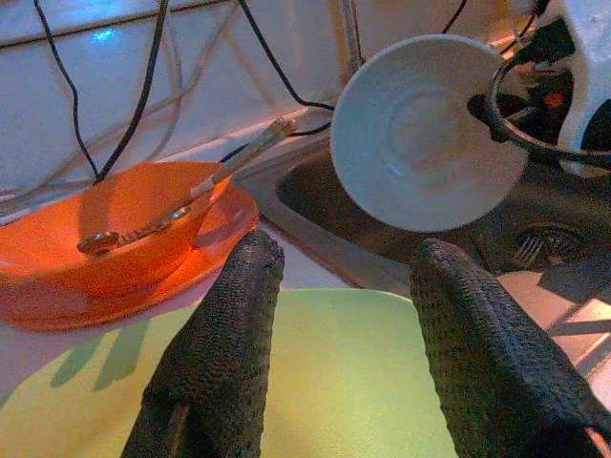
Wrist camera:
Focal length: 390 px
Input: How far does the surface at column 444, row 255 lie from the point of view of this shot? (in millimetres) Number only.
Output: 87
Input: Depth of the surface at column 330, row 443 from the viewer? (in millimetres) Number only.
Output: 158
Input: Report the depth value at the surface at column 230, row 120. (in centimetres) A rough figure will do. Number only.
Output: 54
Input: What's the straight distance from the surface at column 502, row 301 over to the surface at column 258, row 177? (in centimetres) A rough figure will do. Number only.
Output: 42
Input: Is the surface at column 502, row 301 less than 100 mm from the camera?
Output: yes
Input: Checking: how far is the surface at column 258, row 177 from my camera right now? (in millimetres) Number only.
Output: 474
